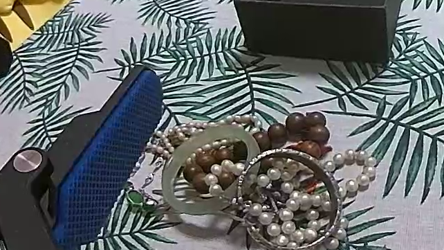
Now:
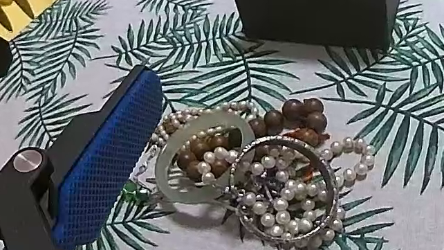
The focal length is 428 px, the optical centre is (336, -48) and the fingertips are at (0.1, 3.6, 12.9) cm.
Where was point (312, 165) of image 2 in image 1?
[316, 177]
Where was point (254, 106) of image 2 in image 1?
[257, 119]
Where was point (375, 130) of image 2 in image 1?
[376, 142]
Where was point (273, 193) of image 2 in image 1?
[278, 204]
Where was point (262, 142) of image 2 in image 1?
[267, 155]
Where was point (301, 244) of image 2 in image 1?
out of view
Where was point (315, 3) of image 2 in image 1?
[316, 19]
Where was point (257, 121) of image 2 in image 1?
[261, 134]
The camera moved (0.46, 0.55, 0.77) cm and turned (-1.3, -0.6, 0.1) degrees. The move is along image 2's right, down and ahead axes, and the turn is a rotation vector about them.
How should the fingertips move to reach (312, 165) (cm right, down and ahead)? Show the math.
Match in image 1: (316, 177)
Lens distortion: too large to triangulate
Depth ~ 21.8 cm
Right of the camera ~ -1.4 cm
Down from the camera ~ 12.0 cm
Offset = (right, down, depth) - fingertips = (-1.4, 12.0, 21.8) - (0.1, 3.6, 12.9) = (-1.5, 8.4, 8.9) cm
Would the fingertips close on that exact spot? no
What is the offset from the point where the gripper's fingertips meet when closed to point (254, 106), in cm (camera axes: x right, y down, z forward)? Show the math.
Match in image 1: (257, 119)
Lens distortion: too large to triangulate
Depth ~ 28.9 cm
Right of the camera ~ -5.9 cm
Down from the camera ~ 11.1 cm
Offset = (right, down, depth) - fingertips = (-5.9, 11.1, 28.9) - (0.1, 3.6, 12.9) = (-6.0, 7.5, 16.0) cm
Would the fingertips close on that exact spot? no
